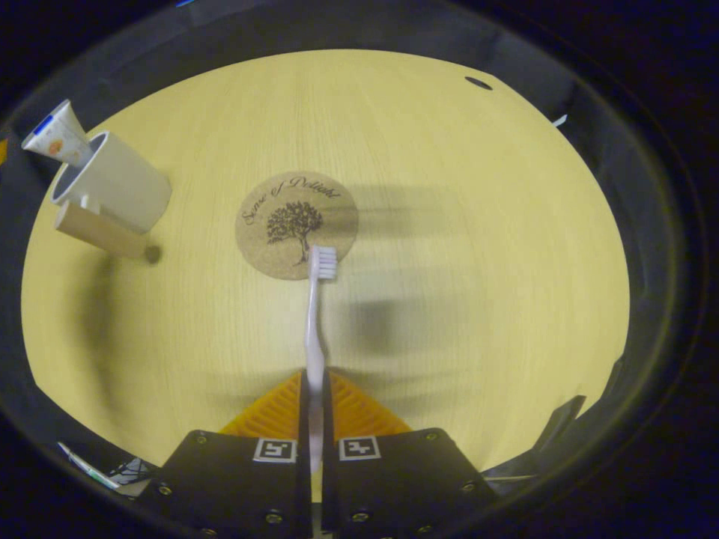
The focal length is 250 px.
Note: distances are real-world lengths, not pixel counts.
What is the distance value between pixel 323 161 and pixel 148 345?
0.25 meters

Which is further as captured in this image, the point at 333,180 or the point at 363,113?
the point at 363,113

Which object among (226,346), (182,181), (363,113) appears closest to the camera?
(226,346)

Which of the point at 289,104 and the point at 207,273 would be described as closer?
the point at 207,273

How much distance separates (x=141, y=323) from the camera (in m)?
0.15

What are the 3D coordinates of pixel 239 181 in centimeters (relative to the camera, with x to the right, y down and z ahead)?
(-10.5, -9.3, 18.5)

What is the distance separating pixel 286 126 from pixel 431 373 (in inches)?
11.43

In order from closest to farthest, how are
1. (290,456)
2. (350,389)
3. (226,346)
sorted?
(290,456)
(350,389)
(226,346)

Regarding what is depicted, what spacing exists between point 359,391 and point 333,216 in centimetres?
13.9

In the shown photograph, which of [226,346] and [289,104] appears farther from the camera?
[289,104]

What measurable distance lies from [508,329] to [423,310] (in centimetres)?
8.2

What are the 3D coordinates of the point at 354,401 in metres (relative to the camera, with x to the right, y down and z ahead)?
(0.001, 0.079, 0.110)

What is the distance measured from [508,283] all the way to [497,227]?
5.4 cm

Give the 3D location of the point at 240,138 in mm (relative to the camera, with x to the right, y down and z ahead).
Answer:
(-119, -163, 199)

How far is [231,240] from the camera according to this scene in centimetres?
17.2

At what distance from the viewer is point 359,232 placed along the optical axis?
178mm

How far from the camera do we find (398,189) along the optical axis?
0.617 feet

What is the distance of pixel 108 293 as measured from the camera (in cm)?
15.0

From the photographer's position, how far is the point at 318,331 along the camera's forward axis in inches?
6.31

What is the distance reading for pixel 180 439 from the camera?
12.4 cm

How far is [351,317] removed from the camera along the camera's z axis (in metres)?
0.16

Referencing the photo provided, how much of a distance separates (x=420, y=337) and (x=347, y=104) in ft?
0.91

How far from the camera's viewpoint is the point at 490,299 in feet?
0.56
